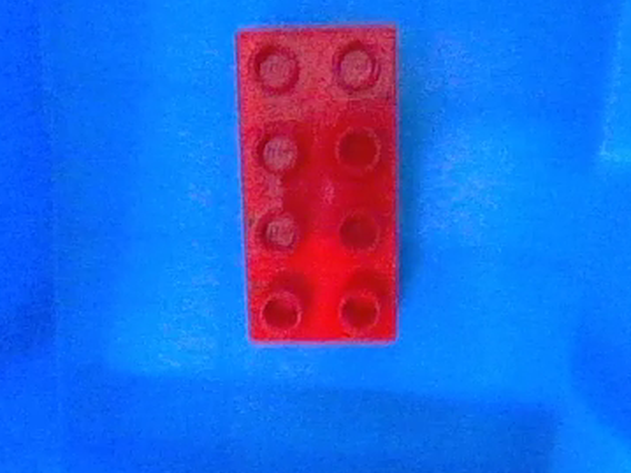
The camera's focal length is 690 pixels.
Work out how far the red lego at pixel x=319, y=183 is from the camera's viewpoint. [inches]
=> 5.7 inches
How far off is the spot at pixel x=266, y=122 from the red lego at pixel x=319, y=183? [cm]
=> 1.6 centimeters
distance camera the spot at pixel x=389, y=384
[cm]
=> 16.6 centimeters
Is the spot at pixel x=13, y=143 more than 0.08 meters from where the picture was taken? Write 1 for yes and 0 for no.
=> 1
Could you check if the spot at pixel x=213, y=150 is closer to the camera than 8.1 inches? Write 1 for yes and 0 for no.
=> 1
